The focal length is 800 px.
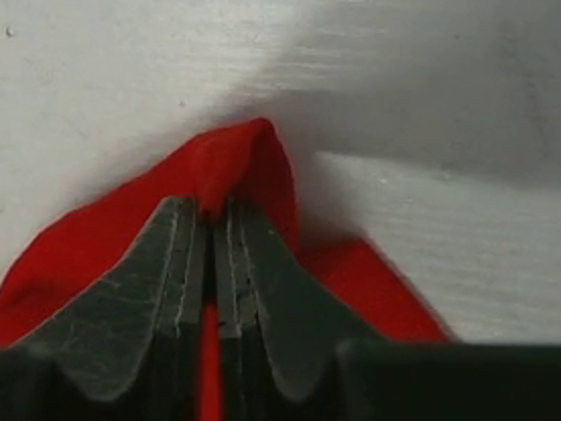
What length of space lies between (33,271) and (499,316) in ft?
0.37

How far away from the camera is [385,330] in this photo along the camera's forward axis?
0.17 m

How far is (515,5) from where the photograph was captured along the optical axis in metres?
0.13

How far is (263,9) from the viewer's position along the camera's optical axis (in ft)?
0.48

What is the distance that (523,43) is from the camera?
5.37 inches

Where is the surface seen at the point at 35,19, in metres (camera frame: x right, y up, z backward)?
(-0.053, 0.041, -0.166)

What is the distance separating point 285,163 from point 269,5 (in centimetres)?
3.3

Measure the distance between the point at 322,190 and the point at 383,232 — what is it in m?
0.01

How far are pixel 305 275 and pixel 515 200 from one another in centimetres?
6.6

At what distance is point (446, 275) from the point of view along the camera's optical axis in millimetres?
170

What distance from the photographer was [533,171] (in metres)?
0.15

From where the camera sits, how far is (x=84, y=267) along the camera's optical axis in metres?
0.20

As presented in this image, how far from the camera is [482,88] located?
143mm

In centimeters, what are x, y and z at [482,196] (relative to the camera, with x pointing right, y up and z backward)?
(3.8, 0.3, -15.6)

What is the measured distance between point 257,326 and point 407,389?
5.5 centimetres

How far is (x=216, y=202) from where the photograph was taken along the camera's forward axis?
0.14m

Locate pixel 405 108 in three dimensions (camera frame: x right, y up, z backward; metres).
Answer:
(0.023, 0.019, -0.151)

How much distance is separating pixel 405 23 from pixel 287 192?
42 mm
